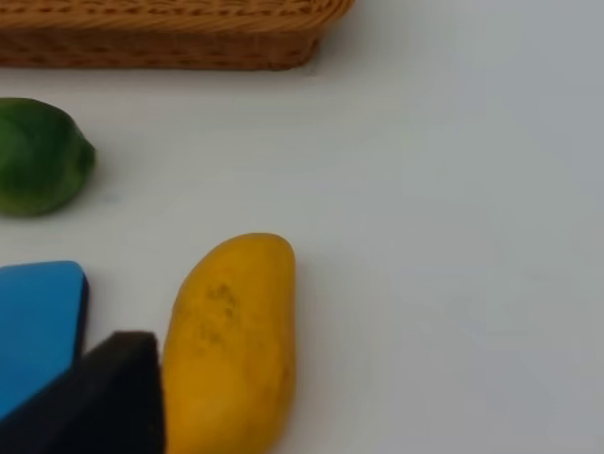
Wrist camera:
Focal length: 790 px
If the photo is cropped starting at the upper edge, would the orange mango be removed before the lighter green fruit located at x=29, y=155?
no
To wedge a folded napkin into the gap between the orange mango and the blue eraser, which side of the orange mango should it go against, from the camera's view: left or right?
left
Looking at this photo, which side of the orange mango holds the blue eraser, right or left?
left
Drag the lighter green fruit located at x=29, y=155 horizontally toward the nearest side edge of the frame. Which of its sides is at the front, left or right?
left
